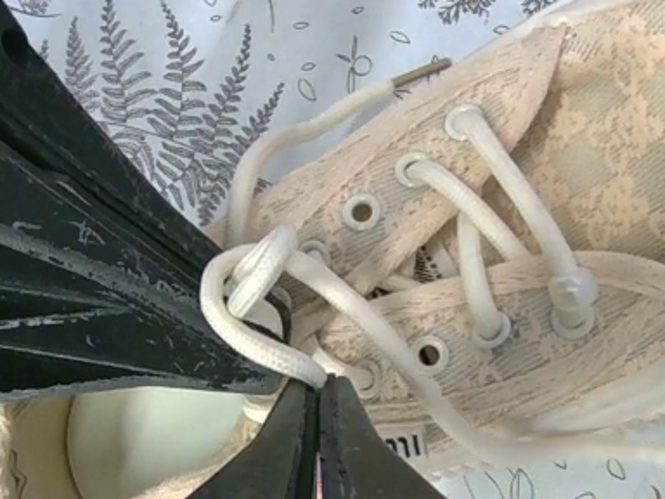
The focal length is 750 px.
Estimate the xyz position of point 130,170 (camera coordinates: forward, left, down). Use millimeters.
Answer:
(148, 40, -15)

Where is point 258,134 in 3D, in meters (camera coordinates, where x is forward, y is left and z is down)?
(0.263, 0.026, -0.040)

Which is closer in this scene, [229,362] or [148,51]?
[229,362]

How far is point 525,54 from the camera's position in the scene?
0.563 feet

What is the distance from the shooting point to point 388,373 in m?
0.165

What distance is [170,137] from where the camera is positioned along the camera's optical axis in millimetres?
282

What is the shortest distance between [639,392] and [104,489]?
0.489 ft

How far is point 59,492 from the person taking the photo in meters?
0.205

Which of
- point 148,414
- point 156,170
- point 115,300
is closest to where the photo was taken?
point 115,300

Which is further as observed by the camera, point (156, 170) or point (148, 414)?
point (156, 170)

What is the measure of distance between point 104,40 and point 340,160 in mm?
167

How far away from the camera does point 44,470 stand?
0.200m

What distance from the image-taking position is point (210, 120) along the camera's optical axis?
274 mm

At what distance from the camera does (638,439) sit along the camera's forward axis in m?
0.191

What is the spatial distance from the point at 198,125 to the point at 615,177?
0.156m

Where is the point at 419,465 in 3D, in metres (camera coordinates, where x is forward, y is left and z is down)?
(0.164, -0.019, 0.048)

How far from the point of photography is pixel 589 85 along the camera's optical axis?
0.571 feet

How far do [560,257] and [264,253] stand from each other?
60mm

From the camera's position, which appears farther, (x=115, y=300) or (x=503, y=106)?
(x=503, y=106)

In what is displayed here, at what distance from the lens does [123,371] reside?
16.2 cm

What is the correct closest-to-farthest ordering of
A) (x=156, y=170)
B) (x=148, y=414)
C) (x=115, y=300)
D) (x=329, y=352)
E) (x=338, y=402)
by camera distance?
(x=338, y=402), (x=115, y=300), (x=329, y=352), (x=148, y=414), (x=156, y=170)

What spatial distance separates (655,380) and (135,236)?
0.109 metres

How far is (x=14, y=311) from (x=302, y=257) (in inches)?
2.32
